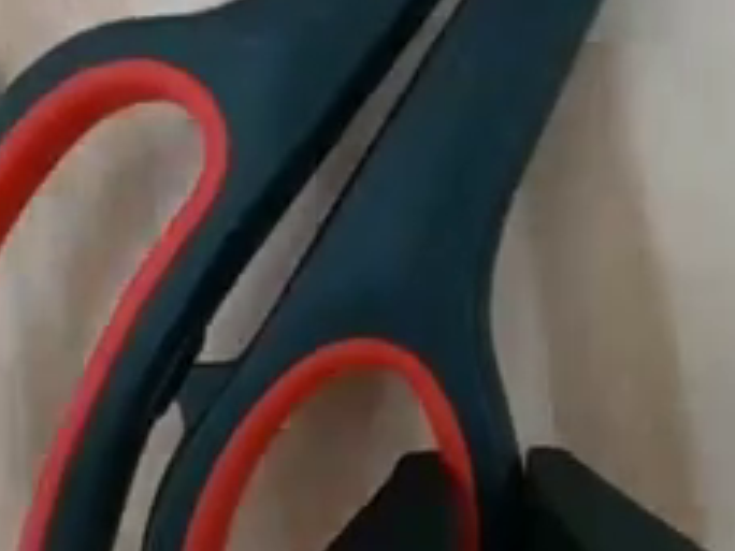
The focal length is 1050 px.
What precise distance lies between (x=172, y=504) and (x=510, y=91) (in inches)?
2.10

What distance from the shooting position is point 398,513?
88 millimetres

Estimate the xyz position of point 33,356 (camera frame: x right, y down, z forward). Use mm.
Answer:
(-42, 10, 132)

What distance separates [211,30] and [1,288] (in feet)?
0.15

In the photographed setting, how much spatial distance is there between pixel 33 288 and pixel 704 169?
8.2 centimetres

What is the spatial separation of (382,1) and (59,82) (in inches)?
1.35

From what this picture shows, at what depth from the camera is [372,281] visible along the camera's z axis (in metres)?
0.10

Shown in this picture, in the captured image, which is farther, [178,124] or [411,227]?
[178,124]

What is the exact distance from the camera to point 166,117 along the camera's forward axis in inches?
5.05

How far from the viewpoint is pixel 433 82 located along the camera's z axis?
0.10 m

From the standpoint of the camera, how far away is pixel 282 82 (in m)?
0.11

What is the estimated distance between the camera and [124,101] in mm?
111

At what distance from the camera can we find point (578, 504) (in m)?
0.09

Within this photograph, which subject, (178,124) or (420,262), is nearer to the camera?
(420,262)

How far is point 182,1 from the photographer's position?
0.420ft

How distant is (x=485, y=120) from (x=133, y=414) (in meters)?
0.05

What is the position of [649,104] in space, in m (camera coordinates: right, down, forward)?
(0.031, -0.019, 0.114)

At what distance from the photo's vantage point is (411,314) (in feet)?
0.34

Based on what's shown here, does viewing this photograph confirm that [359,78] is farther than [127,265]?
No

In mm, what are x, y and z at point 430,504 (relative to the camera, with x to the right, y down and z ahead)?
(5, 20, 90)
